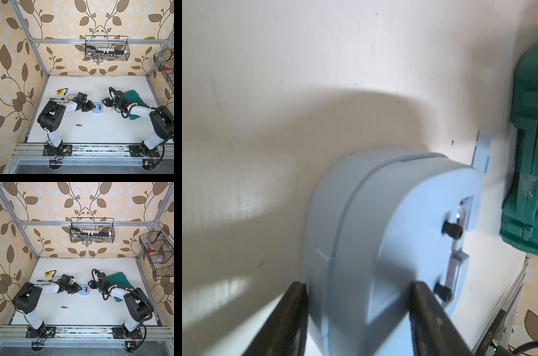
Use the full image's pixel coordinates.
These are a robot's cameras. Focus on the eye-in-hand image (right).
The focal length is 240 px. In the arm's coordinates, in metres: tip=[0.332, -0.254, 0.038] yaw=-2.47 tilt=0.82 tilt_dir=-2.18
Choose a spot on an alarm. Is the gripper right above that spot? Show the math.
Alarm: pixel (387, 211)
Spot straight below the gripper: (358, 294)
Offset right in the picture ≈ 0.001 m
Offset up in the picture ≈ 0.038 m
Picture right, in the arm's axes = (cos(yaw), sin(yaw)) = (cos(-2.47), sin(-2.47)) = (-0.783, -0.622)
Picture up, in the arm's axes = (-sin(yaw), cos(yaw)) = (0.622, -0.783)
Move = offset right × picture right + offset up × picture up = 0.001 × (-0.783, -0.622) + 0.038 × (0.622, -0.783) = (0.023, -0.030) m
New position = tip + move = (0.332, -0.254) + (0.023, -0.030) = (0.355, -0.284) m
Distance to move = √(0.023² + (-0.030)²) = 0.038 m
Lined up (within 0.02 m)? 0.038 ≥ 0.02, so no
